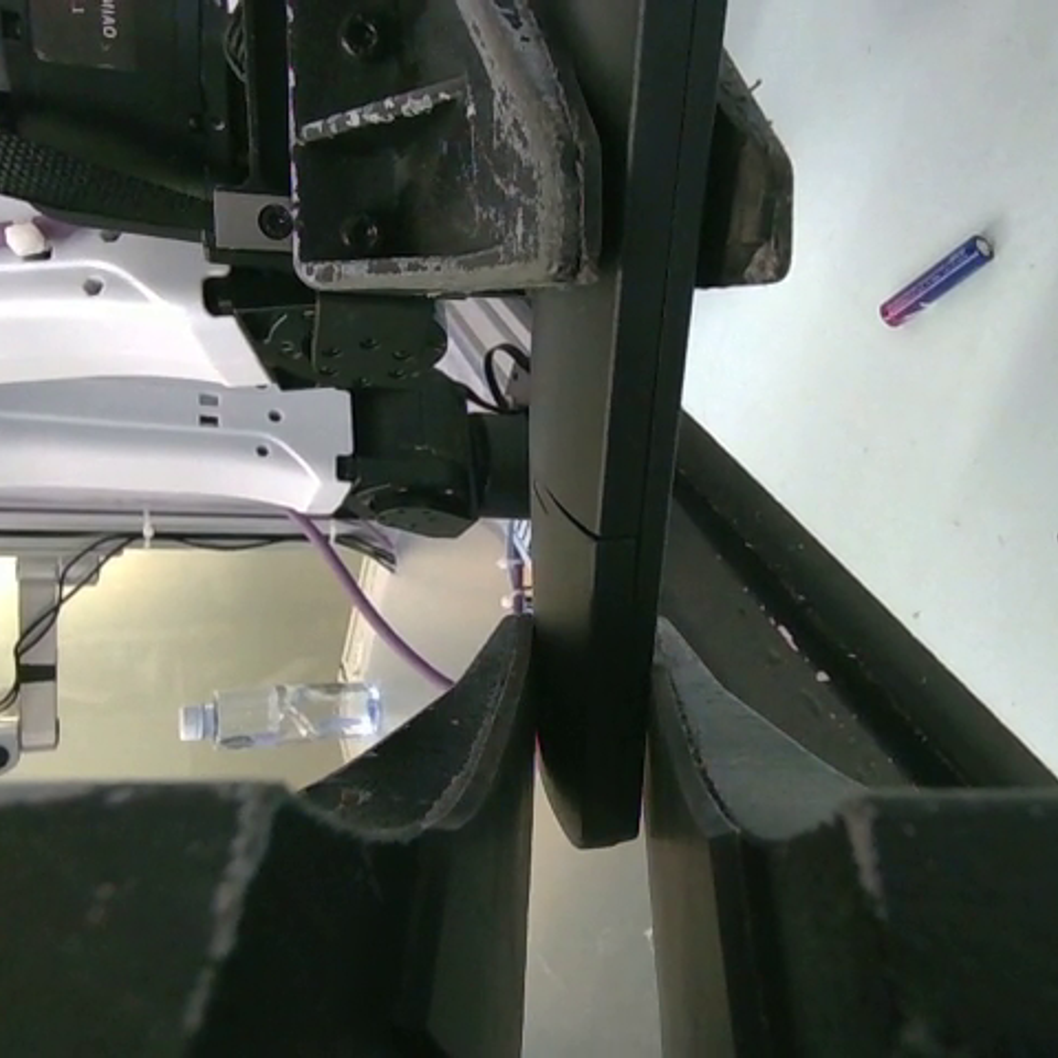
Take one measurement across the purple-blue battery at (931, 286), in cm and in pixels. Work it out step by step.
Real size ≈ 4.3 cm
Endpoints: (884, 321), (989, 243)
Apparent size = √((989 − 884)² + (321 − 243)²) = 131 px
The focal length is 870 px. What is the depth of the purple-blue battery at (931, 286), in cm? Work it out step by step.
Distance from the camera = focal length × real size / apparent size = 870 × 4.3 / 131 = 28.6 cm
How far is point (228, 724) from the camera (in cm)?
80.4
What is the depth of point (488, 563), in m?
0.649
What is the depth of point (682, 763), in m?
0.085
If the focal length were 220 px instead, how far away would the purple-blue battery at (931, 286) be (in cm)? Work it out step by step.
Distance from the camera = focal length × real size / apparent size = 220 × 4.3 / 131 = 7.2 cm
